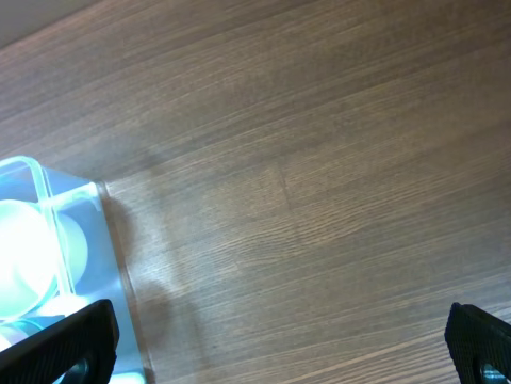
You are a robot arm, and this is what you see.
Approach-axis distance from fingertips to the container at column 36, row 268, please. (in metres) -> 0.24 metres
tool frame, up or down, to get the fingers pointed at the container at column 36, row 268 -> down
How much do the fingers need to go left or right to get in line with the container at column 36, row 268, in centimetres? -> left 29 centimetres
